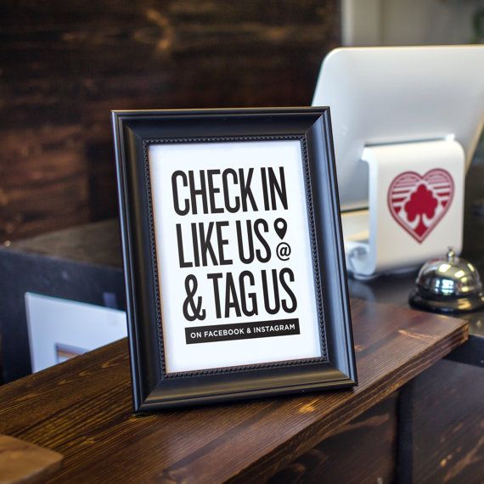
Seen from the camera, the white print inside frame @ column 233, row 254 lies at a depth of 84.6 cm.
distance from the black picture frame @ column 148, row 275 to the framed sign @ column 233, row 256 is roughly 6.9 cm
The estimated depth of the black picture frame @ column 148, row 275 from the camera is 82.6 cm.
